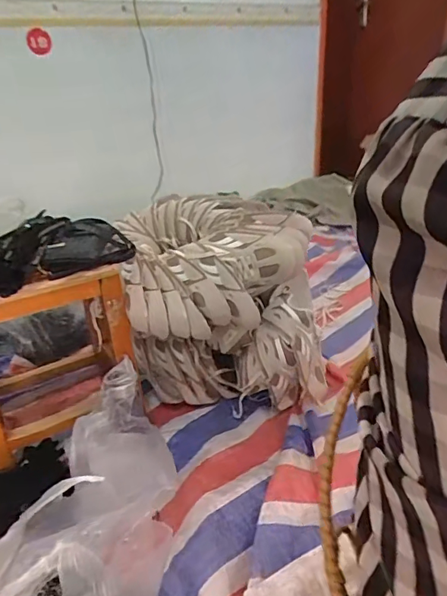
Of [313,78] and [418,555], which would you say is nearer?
[418,555]

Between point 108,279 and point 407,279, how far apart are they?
0.780 metres

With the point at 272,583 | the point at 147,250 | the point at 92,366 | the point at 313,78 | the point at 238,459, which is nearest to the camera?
the point at 272,583

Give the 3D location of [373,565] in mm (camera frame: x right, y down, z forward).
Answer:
(65, 116, 196)

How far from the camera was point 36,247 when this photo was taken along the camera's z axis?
827 mm

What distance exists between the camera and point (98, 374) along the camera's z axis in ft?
3.953

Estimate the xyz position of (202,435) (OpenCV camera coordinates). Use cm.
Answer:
(-4.6, 30.2, 99.4)

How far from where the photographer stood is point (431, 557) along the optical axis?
145mm

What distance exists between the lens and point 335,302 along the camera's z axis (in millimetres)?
1463

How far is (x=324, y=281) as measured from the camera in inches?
63.75

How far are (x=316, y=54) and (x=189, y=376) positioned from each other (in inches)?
86.74

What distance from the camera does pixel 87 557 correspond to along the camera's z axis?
565 mm

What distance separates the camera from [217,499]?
0.808 meters

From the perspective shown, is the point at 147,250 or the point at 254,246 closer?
the point at 254,246

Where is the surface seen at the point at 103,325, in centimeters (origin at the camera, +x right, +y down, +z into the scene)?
(-30.5, 7.0, 115.3)

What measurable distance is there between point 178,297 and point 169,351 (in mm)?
208

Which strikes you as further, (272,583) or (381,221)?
(272,583)

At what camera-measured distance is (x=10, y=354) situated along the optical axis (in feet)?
3.994

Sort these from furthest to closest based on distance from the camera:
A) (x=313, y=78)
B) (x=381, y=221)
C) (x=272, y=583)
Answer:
(x=313, y=78), (x=272, y=583), (x=381, y=221)

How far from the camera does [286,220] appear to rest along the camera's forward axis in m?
1.010

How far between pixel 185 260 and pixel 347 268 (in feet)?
3.080

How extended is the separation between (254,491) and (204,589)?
21.5cm

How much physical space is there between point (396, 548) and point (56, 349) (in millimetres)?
1239
